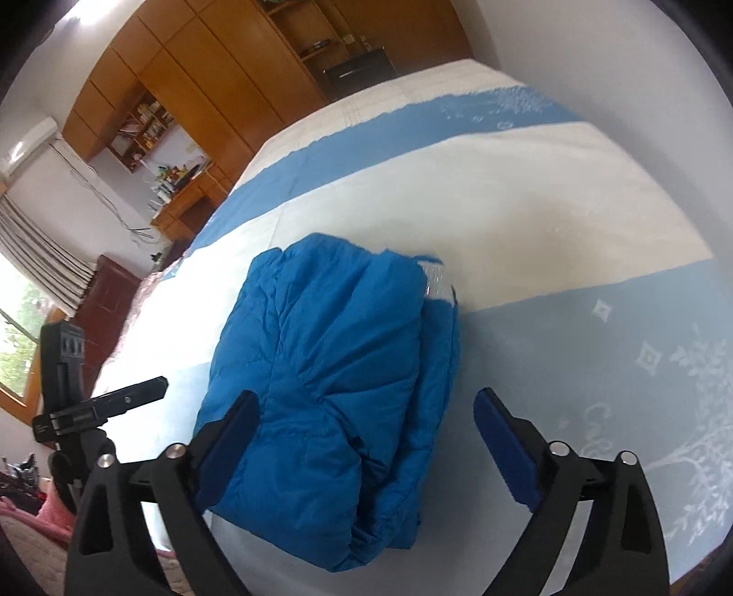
Prompt: How far does the camera sit from the spot at pixel x=468, y=257? (Unit: centimeters)
Response: roughly 25.0 cm

Prompt: Find the depth of the spot at pixel x=227, y=187. (Unit: centimeters)
Response: roughly 211.9 cm

Prompt: How far is the spot at pixel x=277, y=231 from me, looking through this camera? (Unit: centimeters)
Response: roughly 44.9 cm

Prompt: Estimate how far from the lens the spot at pixel x=269, y=106 is. (Unit: centimeters)
Response: roughly 158.0 cm

Prompt: How far is the spot at pixel x=332, y=346 from me, looking through this camera? (Unit: centimeters)
Response: roughly 16.4 cm

Prompt: What distance separates the spot at pixel x=270, y=390 from the camera? (Unit: centimeters)
Response: roughly 17.0 cm

Prompt: How far away from the viewer does the spot at pixel x=491, y=159 sit? (Unit: centimeters)
Response: roughly 31.0 cm

